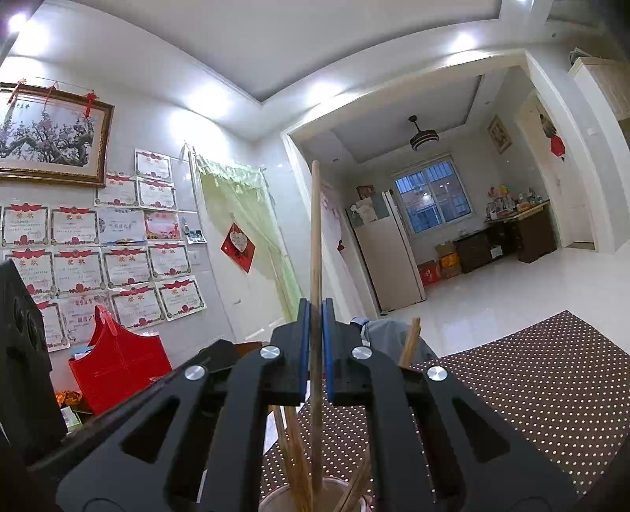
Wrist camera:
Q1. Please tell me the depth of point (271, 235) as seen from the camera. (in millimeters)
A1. about 2246 mm

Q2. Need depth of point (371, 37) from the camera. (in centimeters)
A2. about 148.2 cm

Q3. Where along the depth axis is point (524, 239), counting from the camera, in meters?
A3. about 2.413 m

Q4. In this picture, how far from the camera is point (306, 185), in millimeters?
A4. about 2332 mm

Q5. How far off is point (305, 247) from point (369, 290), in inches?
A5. about 60.2 in

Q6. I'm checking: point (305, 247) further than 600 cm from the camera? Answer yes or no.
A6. no

